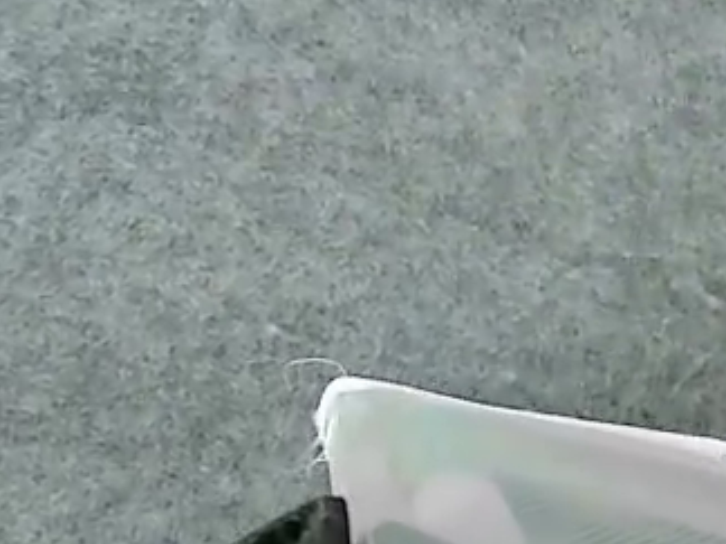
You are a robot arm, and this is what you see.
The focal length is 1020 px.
Point column 54, row 247 appears at a camera distance of 26.1 centimetres.
Point column 666, row 249 appears at a camera distance of 28.9 centimetres.
Taking depth into account, point column 339, row 128 and point column 54, row 247 are 8.0 centimetres apart.
The estimated distance from point column 666, row 249 to point column 142, row 50 is 15.3 centimetres.
